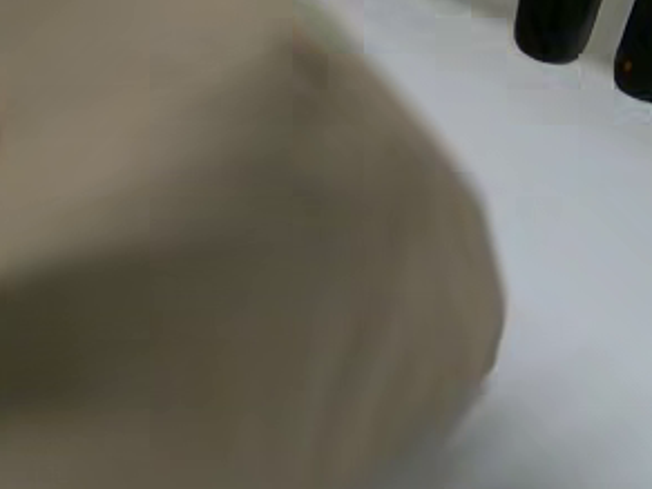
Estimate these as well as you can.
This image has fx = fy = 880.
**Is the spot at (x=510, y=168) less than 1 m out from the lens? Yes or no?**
Yes.

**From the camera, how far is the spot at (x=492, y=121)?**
About 0.70 m.

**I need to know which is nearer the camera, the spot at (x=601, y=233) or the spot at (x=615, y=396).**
The spot at (x=615, y=396).

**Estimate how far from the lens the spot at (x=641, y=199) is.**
About 0.64 m.

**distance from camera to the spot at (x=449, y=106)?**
About 0.70 m.

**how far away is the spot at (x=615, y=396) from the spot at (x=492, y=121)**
About 0.35 m.

